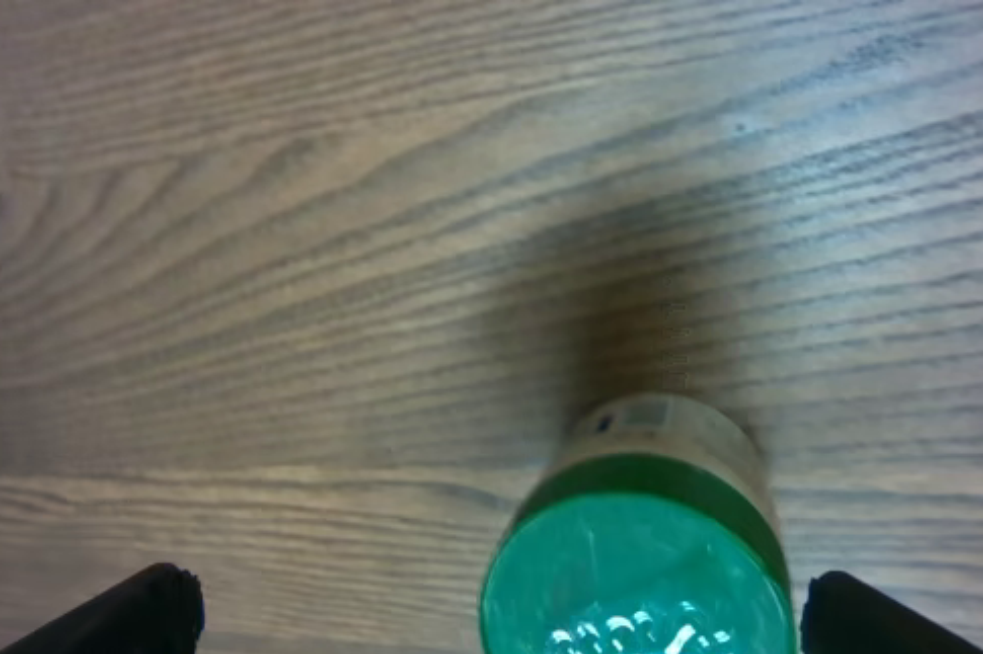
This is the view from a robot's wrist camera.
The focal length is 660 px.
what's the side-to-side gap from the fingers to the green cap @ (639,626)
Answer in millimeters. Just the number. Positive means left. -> -24
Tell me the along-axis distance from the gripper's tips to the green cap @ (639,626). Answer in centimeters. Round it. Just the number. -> 2
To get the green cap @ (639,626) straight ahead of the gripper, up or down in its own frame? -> down
